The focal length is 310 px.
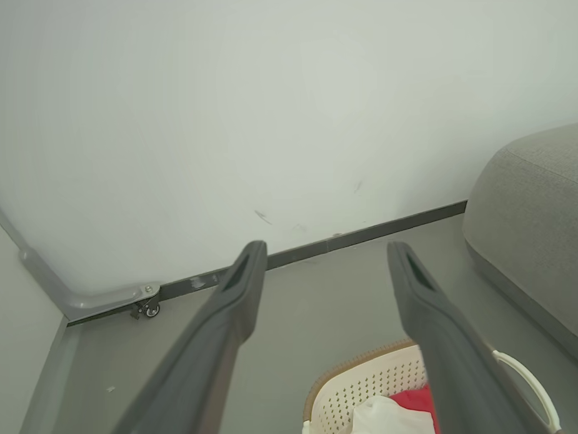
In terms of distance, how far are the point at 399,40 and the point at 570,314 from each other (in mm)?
614

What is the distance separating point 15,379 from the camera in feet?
1.899

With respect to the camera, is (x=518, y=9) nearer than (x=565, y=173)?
No

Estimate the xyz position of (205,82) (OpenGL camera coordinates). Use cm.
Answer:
(-15.7, 25.8, -60.2)

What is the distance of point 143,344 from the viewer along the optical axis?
2.449 ft

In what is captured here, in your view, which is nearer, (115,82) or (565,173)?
(565,173)

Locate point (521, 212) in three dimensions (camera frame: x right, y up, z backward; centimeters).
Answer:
(42.0, 0.6, -49.9)

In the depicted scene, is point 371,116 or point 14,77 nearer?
point 14,77

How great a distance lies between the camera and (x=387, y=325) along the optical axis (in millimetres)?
658

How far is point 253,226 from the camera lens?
0.799 m

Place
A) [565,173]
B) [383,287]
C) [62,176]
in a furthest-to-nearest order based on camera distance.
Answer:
[383,287]
[62,176]
[565,173]

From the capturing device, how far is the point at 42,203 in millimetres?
663

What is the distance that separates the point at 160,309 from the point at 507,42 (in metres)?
1.088

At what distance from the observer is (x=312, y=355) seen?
25.26 inches

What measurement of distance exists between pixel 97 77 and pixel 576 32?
1123 mm

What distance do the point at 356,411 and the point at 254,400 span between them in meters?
0.206

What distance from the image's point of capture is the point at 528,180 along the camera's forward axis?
18.99 inches

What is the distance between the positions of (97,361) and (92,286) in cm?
16.9

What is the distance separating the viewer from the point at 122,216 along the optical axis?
711 mm

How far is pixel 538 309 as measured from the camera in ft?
1.730

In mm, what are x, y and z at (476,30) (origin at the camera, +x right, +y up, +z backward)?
(427, 430, -628)

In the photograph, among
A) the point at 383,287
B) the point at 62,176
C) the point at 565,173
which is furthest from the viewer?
the point at 383,287

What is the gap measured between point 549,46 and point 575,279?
0.650 metres
